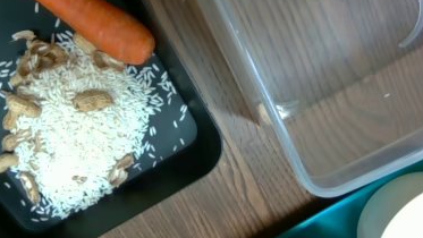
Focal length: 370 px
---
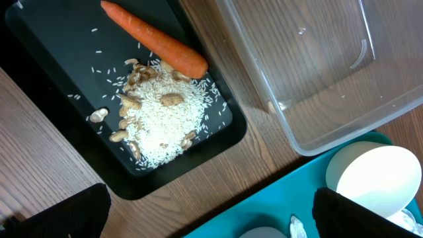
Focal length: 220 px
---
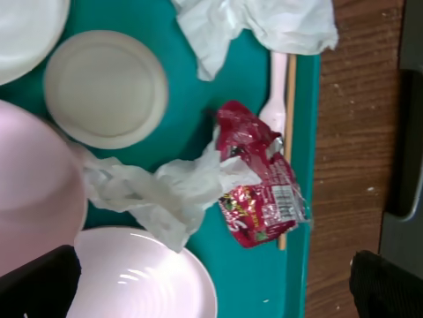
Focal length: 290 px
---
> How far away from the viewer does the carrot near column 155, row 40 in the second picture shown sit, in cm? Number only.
23.4
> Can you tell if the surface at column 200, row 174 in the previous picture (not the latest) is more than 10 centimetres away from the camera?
Yes
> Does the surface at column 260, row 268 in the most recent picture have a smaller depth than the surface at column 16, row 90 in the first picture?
No
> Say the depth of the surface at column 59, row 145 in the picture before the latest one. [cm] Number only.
28.3
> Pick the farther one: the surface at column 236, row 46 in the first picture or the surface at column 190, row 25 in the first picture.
surface at column 190, row 25 in the first picture
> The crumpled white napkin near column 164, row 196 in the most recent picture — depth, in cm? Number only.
21.5
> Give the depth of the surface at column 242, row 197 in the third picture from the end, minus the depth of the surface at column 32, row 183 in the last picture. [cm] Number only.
11.0
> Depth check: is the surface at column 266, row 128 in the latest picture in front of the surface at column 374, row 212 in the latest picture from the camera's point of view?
Yes
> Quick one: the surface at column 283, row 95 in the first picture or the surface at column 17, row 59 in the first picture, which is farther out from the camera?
surface at column 283, row 95 in the first picture
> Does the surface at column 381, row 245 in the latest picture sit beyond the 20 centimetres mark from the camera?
Yes
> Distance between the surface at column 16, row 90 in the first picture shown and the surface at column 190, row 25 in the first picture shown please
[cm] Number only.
13.4
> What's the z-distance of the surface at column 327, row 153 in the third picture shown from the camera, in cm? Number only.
28.0
